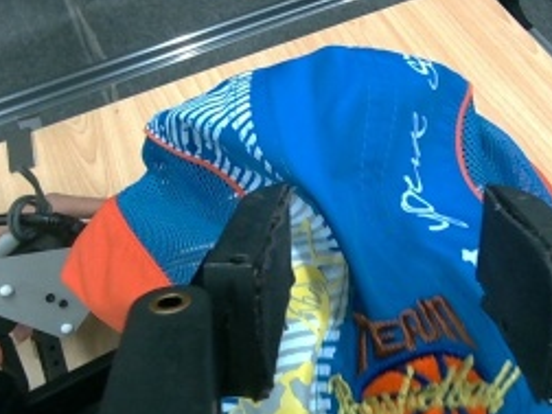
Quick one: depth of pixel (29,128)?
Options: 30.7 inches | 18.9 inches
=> 18.9 inches
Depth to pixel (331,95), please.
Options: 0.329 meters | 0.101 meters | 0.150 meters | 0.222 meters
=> 0.150 meters
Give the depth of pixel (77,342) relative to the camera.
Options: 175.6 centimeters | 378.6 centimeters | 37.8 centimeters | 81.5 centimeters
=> 37.8 centimeters
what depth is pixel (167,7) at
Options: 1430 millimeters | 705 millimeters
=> 1430 millimeters
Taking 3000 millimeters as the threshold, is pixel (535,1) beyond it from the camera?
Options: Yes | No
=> No
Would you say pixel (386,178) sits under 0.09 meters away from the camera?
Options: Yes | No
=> No
